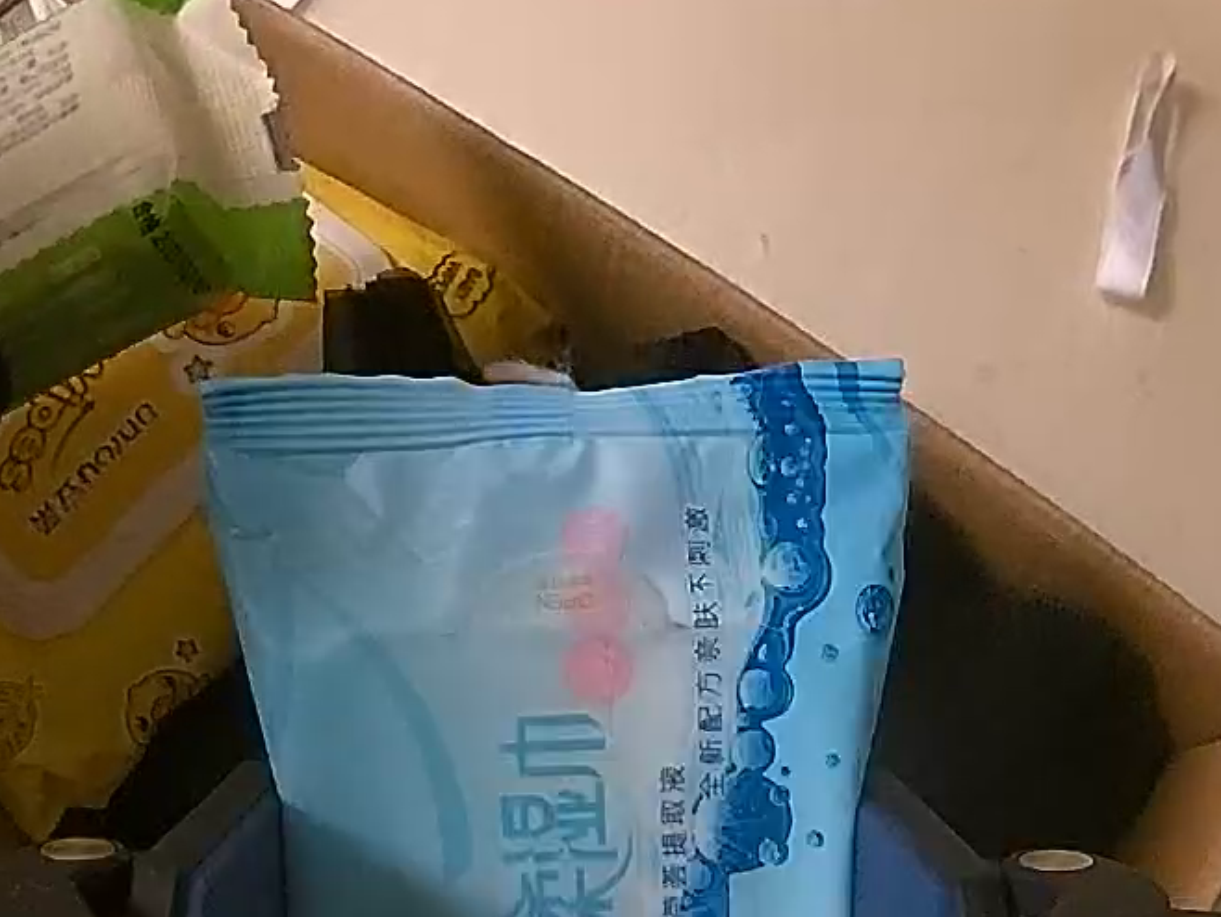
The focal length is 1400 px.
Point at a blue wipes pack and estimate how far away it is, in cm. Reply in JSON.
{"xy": [591, 717], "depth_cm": 13.2}
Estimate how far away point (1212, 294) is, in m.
0.40
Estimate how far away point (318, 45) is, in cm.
25.8
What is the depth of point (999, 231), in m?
0.41
